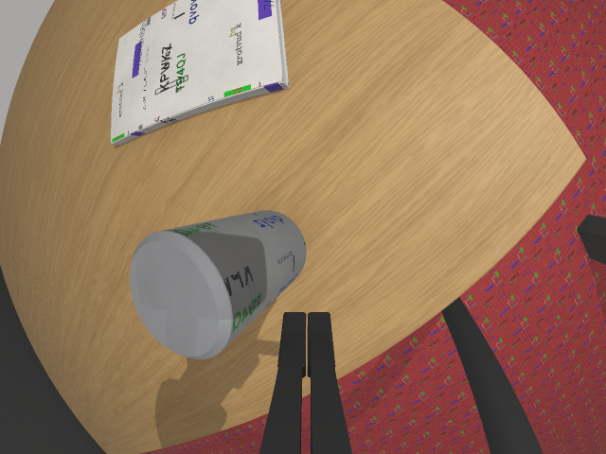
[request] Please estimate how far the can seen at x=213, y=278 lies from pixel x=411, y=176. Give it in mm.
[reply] 154 mm
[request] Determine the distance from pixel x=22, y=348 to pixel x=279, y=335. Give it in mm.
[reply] 1166 mm
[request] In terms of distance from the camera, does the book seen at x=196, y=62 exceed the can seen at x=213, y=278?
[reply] yes
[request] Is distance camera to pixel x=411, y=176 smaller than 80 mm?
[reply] no
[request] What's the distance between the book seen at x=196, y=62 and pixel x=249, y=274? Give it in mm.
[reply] 210 mm
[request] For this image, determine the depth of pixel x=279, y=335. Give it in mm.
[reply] 237 mm
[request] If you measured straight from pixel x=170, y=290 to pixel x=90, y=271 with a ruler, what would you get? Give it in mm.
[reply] 347 mm
